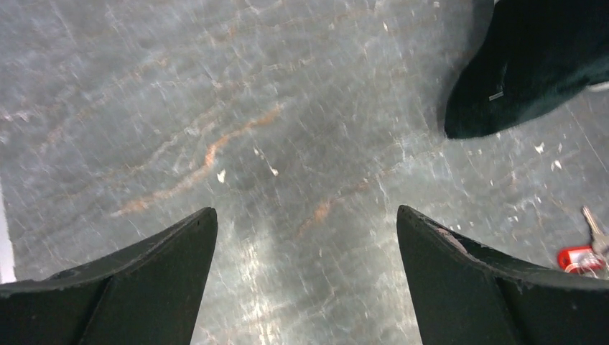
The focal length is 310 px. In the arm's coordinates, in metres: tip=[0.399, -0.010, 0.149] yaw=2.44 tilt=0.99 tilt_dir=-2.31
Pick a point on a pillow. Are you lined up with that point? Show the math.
Pillow: pixel (540, 60)
Spot straight below the gripper: (298, 209)
Error right in the image ≈ 0.177 m
Error up in the image ≈ 0.109 m
Image right, in the arm's axes = (cos(yaw), sin(yaw)) = (cos(2.44), sin(2.44)) = (-0.764, 0.645)
Image up, in the arm's axes = (-sin(yaw), cos(yaw)) = (-0.645, -0.764)
Move = error right · image right + error up · image up = 0.177 · (-0.764, 0.645) + 0.109 · (-0.645, -0.764) = (-0.206, 0.031) m
Goal = tip + move = (0.399, -0.010) + (-0.206, 0.031) = (0.193, 0.021) m
Length of the move = √((-0.206)² + 0.031²) = 0.208 m
Lined up (within 0.02 m)? 0.208 ≥ 0.02, so no
